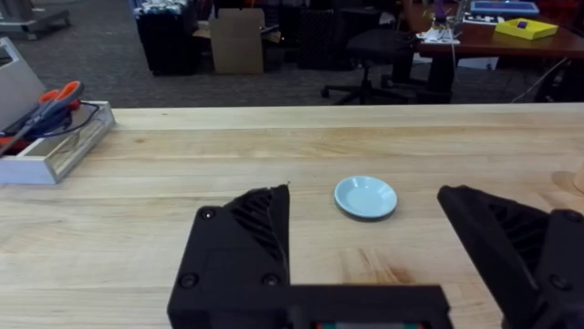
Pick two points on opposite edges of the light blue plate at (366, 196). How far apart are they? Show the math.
Physical span ≈ 8.0 cm
Edge pixels: (334, 193), (396, 202)
Apparent span = √((396 − 334)² + (202 − 193)²) = 63 px
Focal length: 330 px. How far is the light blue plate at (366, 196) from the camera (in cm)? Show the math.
Distance from the camera = focal length × physical span / apparent span = 330 × 8.0 / 63 = 41.9 cm
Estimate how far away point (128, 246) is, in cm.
38.5
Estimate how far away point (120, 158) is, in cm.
52.9
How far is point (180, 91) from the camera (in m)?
2.933
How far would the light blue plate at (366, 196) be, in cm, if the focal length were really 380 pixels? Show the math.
Distance from the camera = focal length × physical span / apparent span = 380 × 8.0 / 63 = 48.3 cm
